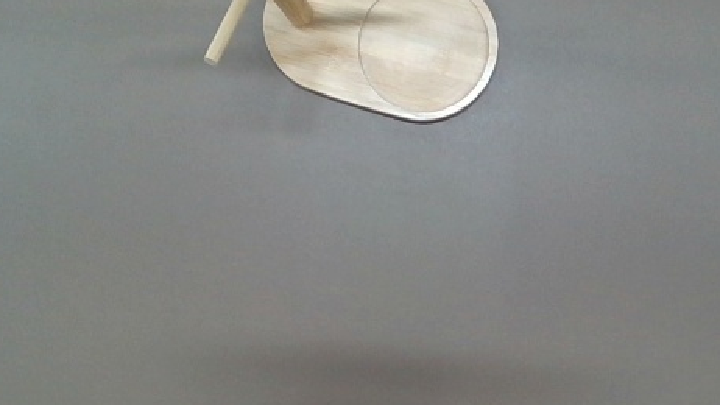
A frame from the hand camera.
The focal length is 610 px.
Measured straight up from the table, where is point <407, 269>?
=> 0.0 cm
